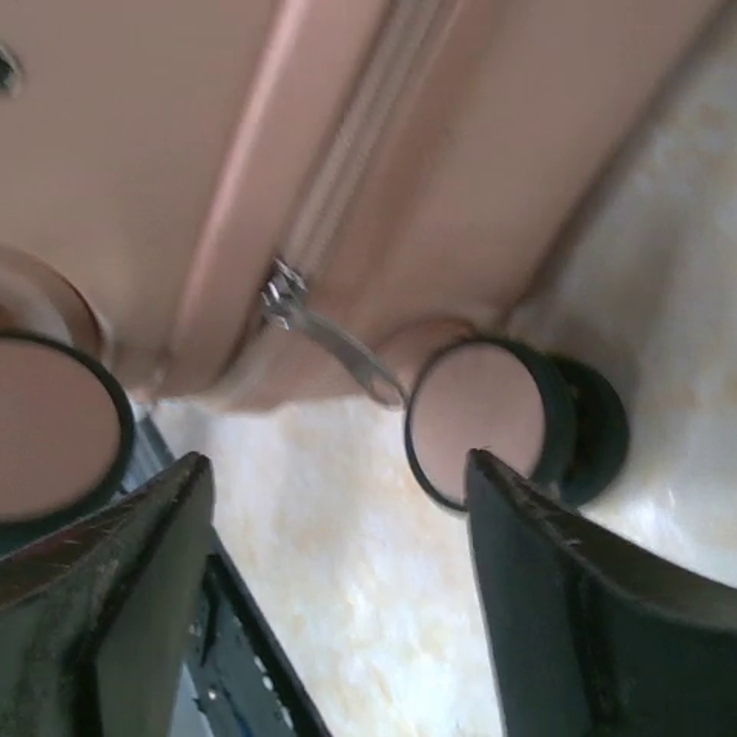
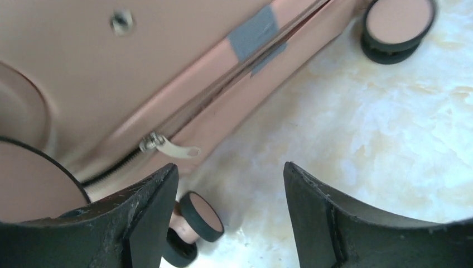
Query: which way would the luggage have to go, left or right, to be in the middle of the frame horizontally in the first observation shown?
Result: Right
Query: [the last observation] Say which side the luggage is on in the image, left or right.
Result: Left
